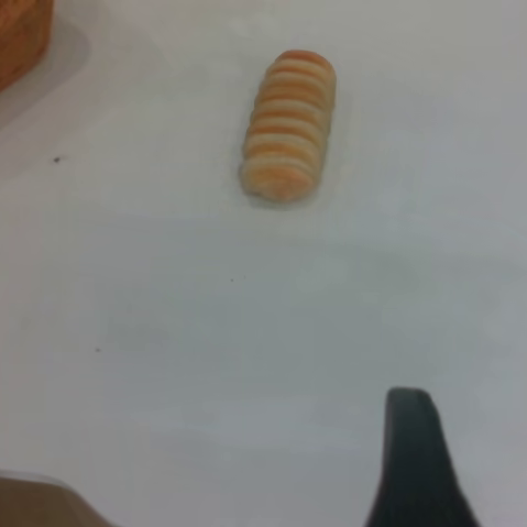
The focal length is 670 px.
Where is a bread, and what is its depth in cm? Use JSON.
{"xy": [292, 118], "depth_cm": 50.5}
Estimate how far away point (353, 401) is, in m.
0.436
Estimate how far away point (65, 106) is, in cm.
55.6
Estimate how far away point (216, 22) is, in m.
0.620
